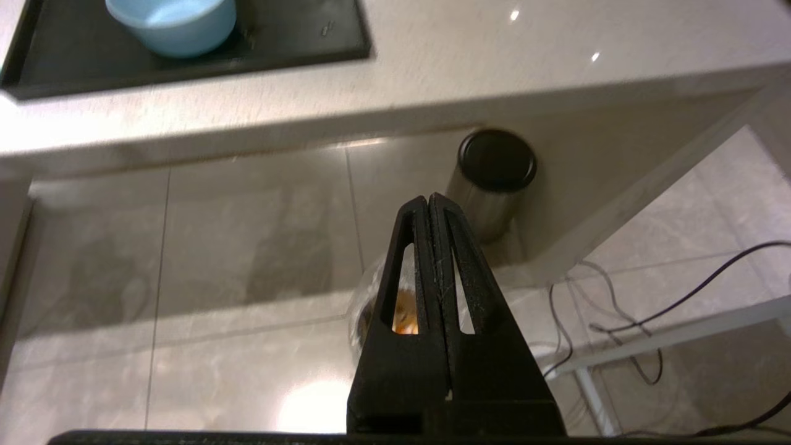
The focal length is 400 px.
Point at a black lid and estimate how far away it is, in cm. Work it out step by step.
Position in the image: (498, 165)
Edges: (458, 154), (536, 167)
Span in the image = √((536 - 458)² + (167 - 154)²) = 79 px
True span ≈ 20.1 cm
Depth = focal length × true span / span in the image = 400 × 20.1 / 79 = 101.8 cm
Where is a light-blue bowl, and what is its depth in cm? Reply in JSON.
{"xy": [182, 28], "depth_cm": 37.8}
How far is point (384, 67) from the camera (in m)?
0.41
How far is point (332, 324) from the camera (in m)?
1.13
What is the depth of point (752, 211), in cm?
133.4
